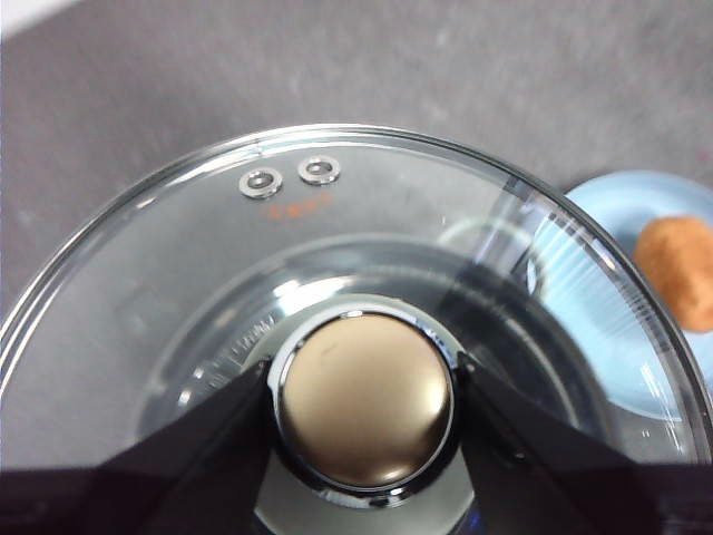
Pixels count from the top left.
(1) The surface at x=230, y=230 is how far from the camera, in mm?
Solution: 178 mm
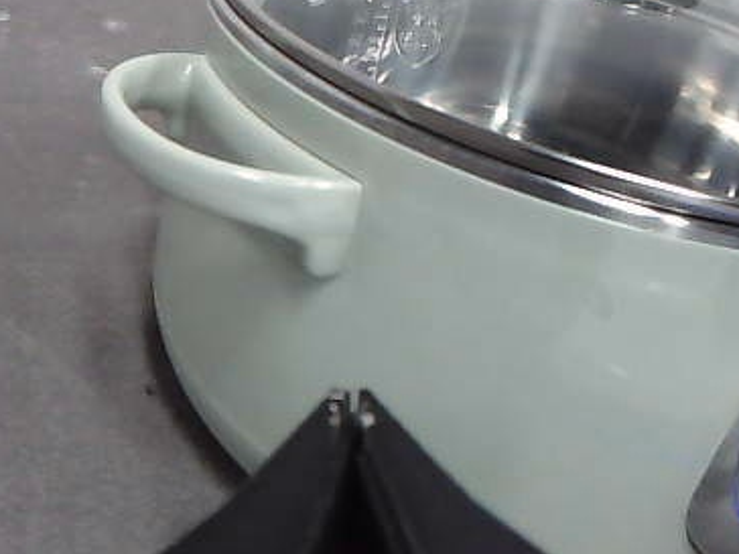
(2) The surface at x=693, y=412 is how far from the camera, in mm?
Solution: 208 mm
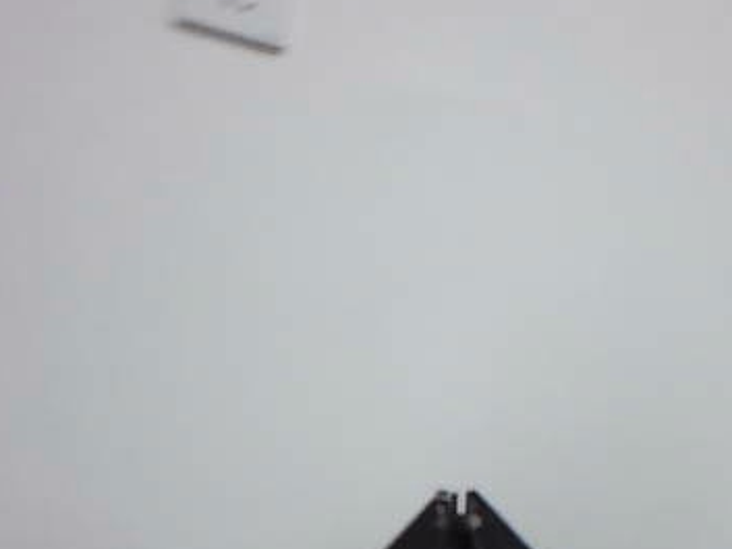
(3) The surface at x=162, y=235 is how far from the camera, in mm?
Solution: 786 mm
